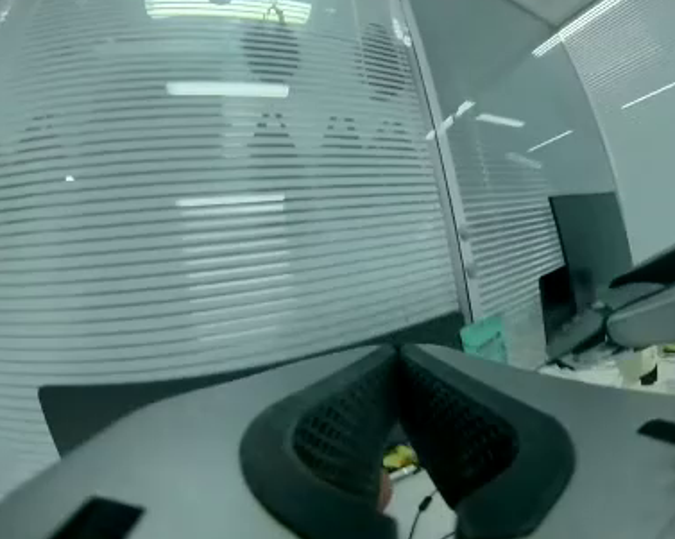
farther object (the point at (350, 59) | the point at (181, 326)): The point at (350, 59).
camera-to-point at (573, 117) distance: 88.7 centimetres.
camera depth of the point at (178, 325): 46.9 centimetres.
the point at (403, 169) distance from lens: 60.0 centimetres.
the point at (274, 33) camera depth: 51.2 centimetres.
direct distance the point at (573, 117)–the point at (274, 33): 141.5 centimetres.
